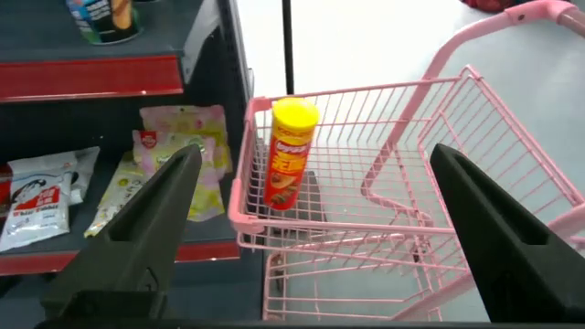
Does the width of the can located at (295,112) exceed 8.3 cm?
no
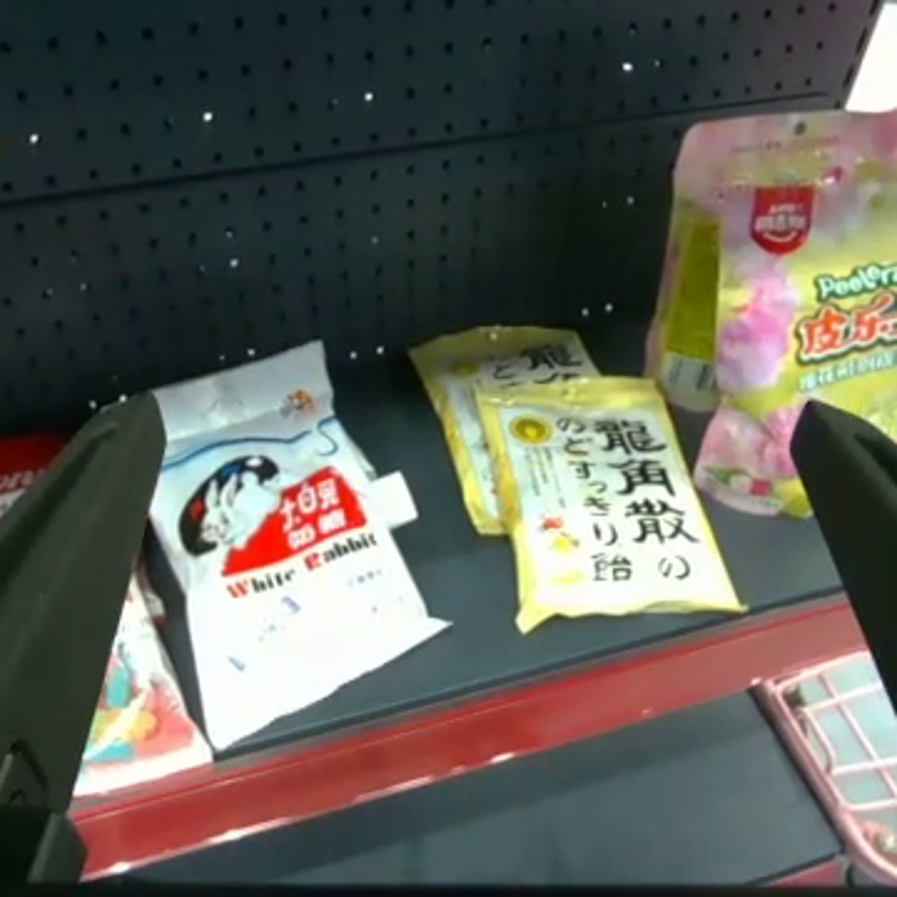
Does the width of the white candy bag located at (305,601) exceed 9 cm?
yes
